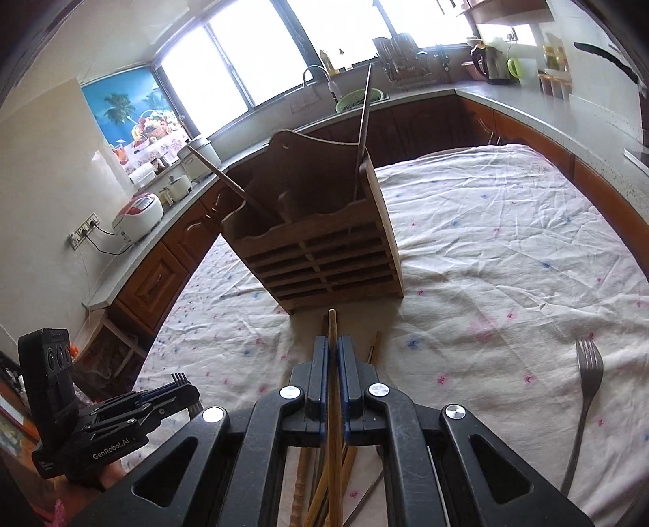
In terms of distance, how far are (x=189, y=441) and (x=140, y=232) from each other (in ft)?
4.581

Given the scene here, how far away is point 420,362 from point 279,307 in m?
0.186

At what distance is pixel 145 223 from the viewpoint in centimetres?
101.2

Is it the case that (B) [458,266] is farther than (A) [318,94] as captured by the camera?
No

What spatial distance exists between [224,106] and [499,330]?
96.24 inches

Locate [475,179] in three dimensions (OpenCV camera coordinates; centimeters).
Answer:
(23.7, -16.1, 33.5)

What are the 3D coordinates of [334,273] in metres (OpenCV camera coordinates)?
(0.005, -0.005, 0.235)

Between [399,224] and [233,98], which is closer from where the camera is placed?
[399,224]

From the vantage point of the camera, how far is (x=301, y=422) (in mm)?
67

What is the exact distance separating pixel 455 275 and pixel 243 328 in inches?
10.30

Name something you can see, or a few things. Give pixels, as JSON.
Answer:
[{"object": "wooden chopstick", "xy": [333, 405]}]

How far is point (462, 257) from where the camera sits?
0.805 ft

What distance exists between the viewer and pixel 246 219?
0.776 ft

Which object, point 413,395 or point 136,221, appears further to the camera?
point 136,221

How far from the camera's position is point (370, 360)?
21.1 centimetres

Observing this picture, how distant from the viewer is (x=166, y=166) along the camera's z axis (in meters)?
1.480

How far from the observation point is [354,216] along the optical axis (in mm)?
189

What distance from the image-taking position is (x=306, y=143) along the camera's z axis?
208 mm
